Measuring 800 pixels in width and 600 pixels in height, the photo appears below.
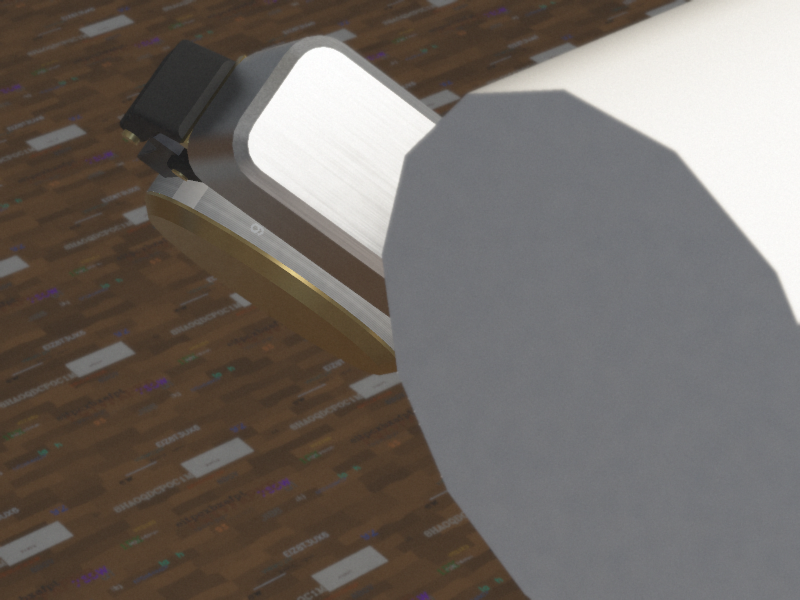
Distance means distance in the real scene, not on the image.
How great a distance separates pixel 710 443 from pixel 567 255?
0.031 m

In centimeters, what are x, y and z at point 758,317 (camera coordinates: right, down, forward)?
(4.3, 0.2, 26.9)

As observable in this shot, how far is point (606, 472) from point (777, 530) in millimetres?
30

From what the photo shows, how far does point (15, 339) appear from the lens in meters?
2.184

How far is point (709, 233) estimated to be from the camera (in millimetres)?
270

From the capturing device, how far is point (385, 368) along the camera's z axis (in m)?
0.603

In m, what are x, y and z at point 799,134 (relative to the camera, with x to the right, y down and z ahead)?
(0.050, -0.021, 0.277)

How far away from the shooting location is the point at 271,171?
0.448 meters

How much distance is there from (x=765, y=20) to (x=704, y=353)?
4.9 cm

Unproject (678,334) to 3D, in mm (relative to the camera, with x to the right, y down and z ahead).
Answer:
(35, 4, 281)

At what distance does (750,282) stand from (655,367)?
0.024 m

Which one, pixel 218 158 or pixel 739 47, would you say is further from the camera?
pixel 218 158

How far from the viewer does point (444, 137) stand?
0.304m

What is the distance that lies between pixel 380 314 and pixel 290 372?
157.0 centimetres

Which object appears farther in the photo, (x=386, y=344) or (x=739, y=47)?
(x=386, y=344)

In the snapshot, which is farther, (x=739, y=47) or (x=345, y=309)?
(x=345, y=309)

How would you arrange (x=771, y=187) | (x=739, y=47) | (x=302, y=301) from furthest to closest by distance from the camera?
(x=302, y=301) → (x=739, y=47) → (x=771, y=187)

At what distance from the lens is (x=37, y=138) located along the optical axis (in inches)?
98.70

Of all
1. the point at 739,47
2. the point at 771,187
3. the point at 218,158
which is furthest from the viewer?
the point at 218,158

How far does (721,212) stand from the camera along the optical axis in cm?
26.7

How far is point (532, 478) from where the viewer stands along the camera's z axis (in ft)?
1.040

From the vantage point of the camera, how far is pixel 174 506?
1978 mm

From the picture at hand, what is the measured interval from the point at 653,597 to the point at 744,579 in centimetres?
2.0
